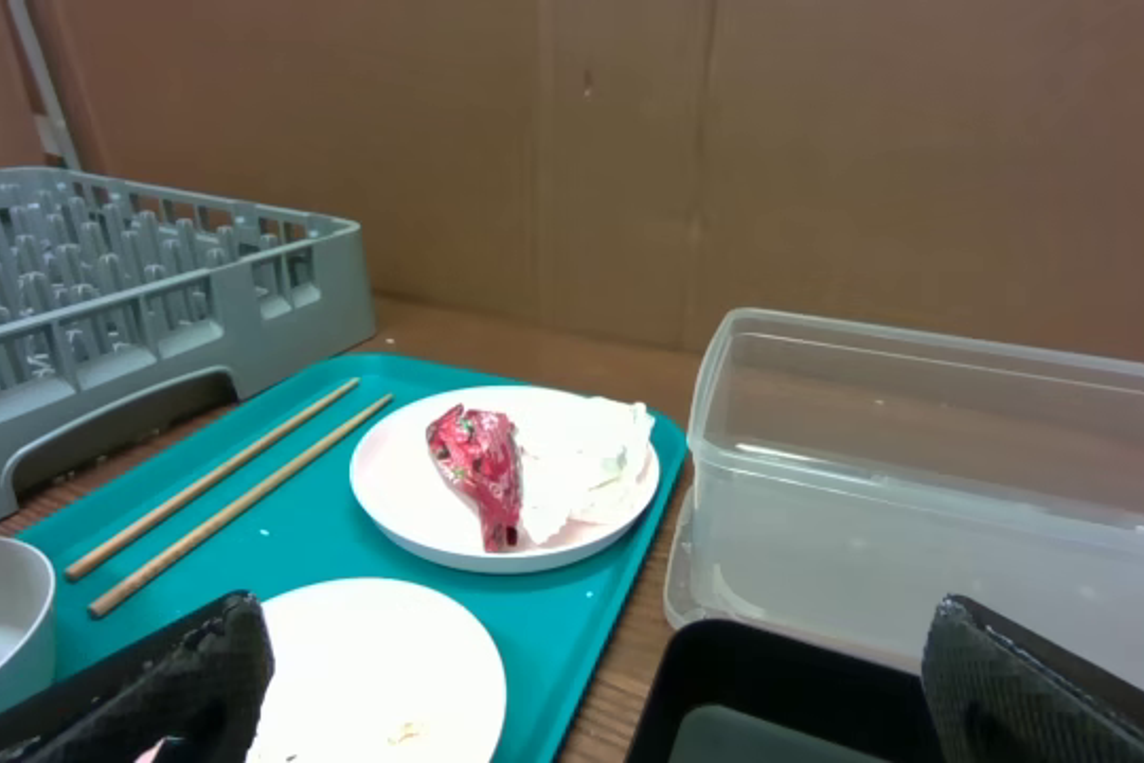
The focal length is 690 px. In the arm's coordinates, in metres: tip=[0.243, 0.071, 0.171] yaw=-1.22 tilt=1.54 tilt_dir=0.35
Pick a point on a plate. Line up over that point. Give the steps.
Plate: at (414, 505)
Going straight down, the gripper lands: below the image
Gap right in the image: about -0.096 m
Gap up in the image: about 0.256 m
Image right, in the arm's axes = (cos(yaw), sin(yaw)) = (cos(-1.22), sin(-1.22)) = (0.344, -0.939)
Image up, in the arm's axes = (-sin(yaw), cos(yaw)) = (0.939, 0.344)
Move = gap right * image right + gap up * image up = -0.096 * (0.344, -0.939) + 0.256 * (0.939, 0.344) = (0.207, 0.178) m
Goal = tip + move = (0.243, 0.071) + (0.207, 0.178) = (0.450, 0.249) m
Distance to move = sqrt(0.207^2 + 0.178^2) = 0.273 m
Lined up to begin with (within 0.02 m)? 0.273 >= 0.02, so no
